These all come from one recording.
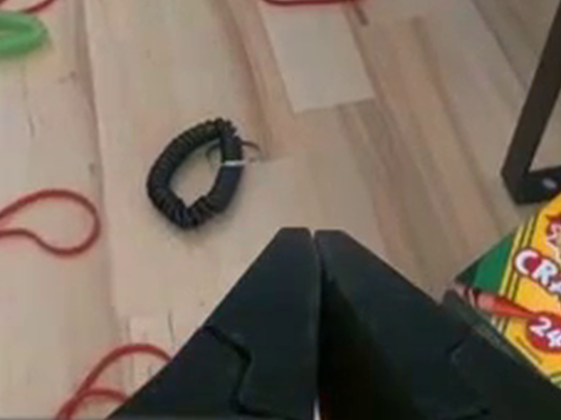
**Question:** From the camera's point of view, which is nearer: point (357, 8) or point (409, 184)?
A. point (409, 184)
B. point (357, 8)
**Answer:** A

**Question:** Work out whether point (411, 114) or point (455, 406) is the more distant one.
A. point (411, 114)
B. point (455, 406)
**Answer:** A

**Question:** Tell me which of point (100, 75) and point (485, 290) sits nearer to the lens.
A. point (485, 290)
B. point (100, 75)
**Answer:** A

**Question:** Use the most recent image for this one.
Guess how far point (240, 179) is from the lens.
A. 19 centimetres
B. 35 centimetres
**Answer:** B

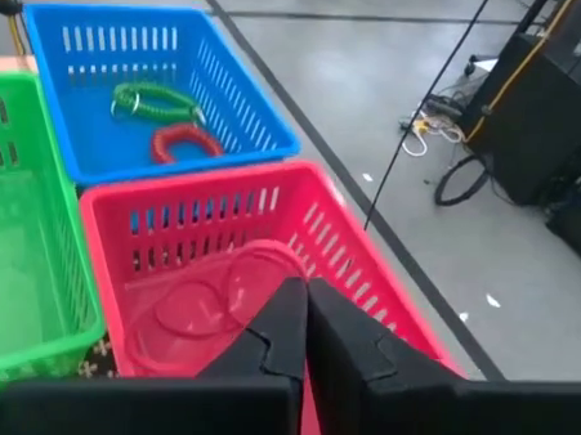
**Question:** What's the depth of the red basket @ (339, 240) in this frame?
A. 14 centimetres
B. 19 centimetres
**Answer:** B

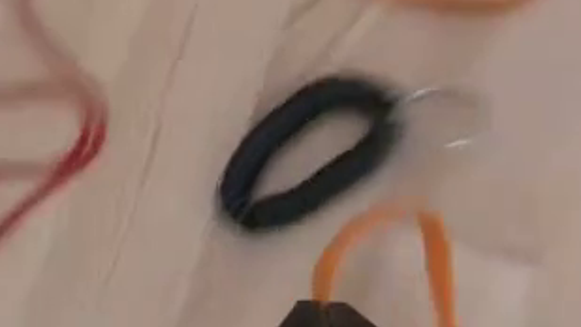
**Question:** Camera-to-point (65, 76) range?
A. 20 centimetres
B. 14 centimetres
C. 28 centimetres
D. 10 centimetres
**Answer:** A

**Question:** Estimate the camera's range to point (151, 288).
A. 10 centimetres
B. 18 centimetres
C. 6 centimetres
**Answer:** B

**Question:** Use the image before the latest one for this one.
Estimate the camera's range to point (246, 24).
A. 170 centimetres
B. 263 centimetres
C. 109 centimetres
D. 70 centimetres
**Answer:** B

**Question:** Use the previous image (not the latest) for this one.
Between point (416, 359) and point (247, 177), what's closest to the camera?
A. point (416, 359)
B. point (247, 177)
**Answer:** A

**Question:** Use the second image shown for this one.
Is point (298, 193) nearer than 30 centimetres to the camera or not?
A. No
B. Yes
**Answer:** B

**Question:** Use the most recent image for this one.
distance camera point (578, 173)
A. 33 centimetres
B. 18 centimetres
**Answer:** B

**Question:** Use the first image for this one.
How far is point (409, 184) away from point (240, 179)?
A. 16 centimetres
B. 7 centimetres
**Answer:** B

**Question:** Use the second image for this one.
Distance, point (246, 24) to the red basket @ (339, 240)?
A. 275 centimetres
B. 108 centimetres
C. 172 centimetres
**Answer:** A

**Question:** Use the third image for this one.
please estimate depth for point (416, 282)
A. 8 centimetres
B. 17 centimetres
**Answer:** B

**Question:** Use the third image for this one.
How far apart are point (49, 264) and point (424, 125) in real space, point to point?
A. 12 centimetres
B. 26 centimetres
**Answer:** A

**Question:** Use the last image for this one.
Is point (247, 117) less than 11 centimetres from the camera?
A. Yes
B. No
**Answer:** B

